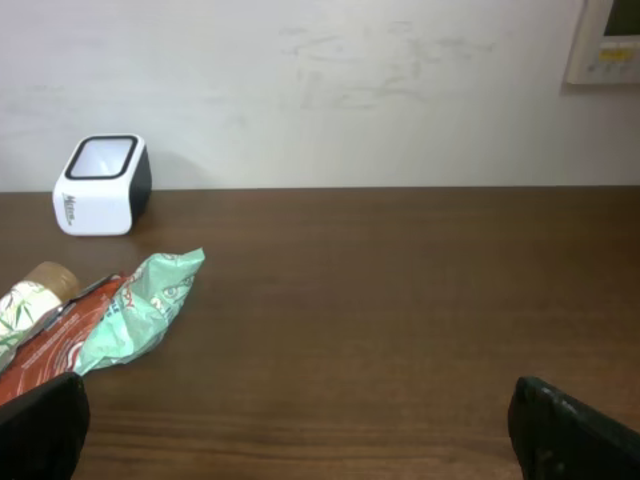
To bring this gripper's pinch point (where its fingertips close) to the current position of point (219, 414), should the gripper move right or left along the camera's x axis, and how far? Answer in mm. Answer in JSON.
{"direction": "left", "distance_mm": 63}

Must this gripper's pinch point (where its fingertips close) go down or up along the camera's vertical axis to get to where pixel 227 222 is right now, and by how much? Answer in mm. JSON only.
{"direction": "up", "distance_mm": 57}

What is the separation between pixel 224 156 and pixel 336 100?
17.4cm

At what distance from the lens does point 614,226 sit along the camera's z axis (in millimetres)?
539

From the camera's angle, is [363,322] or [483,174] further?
[483,174]

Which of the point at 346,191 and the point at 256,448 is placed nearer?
the point at 256,448

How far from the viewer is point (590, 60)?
55.2 cm

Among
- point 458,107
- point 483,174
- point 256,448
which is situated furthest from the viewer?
point 483,174

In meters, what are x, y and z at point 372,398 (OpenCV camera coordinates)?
(0.037, 0.111, 0.306)

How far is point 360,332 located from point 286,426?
109 millimetres

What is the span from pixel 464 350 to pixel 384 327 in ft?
0.214

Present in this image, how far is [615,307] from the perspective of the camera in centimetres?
39.9

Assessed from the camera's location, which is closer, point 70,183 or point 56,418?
point 56,418

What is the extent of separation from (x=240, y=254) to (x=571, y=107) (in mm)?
479

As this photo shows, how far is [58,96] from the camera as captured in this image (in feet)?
1.835

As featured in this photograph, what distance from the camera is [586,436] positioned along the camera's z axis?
7.3cm

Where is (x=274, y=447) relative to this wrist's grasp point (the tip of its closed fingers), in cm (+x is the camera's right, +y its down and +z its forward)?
(-2.4, 9.6, 17.6)

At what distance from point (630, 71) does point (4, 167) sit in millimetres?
859

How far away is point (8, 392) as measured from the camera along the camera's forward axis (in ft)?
0.916

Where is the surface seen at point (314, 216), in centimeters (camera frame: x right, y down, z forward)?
(-0.8, -3.0, 55.2)

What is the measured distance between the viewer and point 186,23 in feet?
1.721

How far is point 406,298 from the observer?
0.408 meters

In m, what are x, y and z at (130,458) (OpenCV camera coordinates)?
(-0.118, 0.135, 0.261)

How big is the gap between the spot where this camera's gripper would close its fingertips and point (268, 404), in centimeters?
22.2

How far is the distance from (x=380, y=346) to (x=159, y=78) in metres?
0.444

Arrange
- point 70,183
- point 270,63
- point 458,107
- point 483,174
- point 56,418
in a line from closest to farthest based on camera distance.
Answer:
point 56,418
point 70,183
point 270,63
point 458,107
point 483,174

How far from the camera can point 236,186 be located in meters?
0.632
